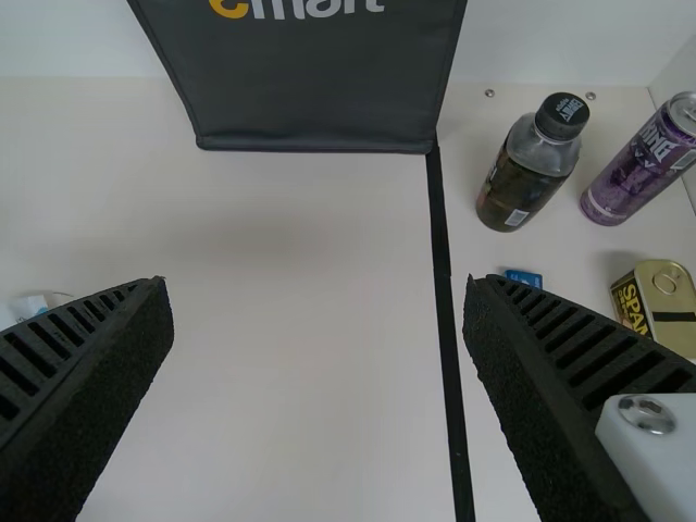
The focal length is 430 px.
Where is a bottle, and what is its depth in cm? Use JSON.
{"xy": [539, 151], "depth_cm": 38.2}
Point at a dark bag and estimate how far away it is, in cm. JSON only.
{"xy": [272, 75], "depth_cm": 44.0}
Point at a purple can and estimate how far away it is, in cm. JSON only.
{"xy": [660, 152], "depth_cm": 39.3}
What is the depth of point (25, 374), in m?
0.073
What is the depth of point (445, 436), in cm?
40.3
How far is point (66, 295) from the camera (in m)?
0.458
